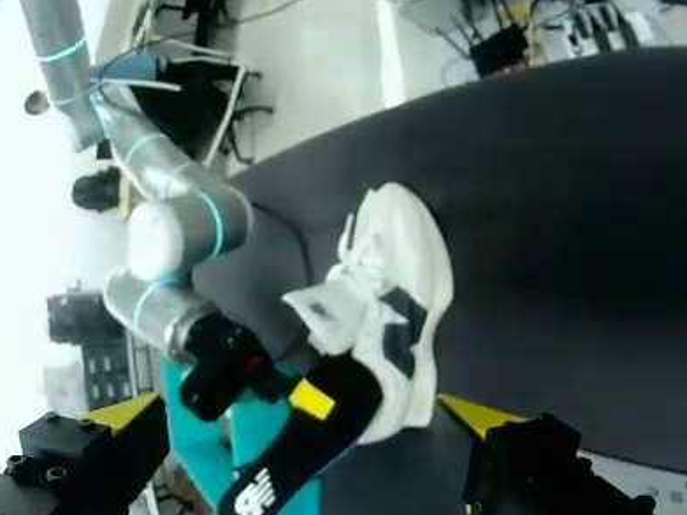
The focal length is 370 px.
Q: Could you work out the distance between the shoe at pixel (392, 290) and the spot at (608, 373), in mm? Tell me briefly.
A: Approximately 233 mm.
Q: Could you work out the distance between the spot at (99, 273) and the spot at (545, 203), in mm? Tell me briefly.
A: Approximately 3225 mm.
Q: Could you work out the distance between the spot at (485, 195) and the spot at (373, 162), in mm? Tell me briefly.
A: Approximately 174 mm.
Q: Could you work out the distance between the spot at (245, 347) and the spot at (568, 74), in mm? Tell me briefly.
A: Approximately 425 mm.
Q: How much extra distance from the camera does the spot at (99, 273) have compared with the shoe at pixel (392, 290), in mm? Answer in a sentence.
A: Depth difference is 2255 mm.
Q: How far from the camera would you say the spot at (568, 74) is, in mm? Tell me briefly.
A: 276 mm.
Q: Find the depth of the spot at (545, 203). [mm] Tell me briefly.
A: Somewhere near 309 mm.
